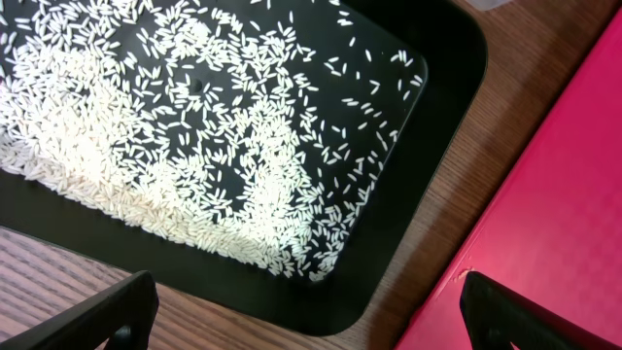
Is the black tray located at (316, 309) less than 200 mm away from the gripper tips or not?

Yes.

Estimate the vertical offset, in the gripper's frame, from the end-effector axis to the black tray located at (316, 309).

82 mm down.

